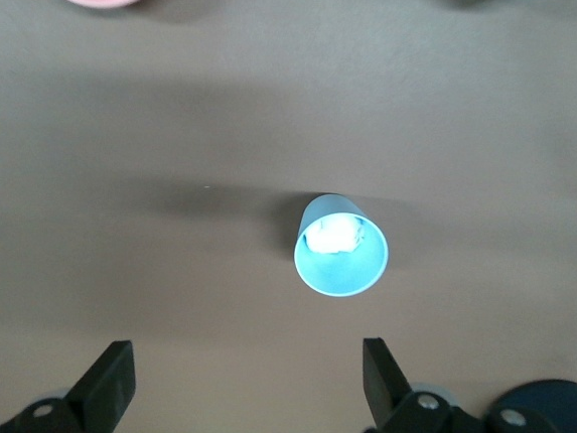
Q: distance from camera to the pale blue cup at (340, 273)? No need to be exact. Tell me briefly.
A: 14 inches from the camera.
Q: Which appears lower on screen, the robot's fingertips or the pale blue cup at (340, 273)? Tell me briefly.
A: In the photo, the robot's fingertips appear lower than the pale blue cup at (340, 273).
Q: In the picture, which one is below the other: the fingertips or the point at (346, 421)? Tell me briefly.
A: The point at (346, 421) appears below the fingertips in the picture.
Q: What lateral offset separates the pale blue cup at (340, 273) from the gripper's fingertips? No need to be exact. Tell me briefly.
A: Around 3 inches right.
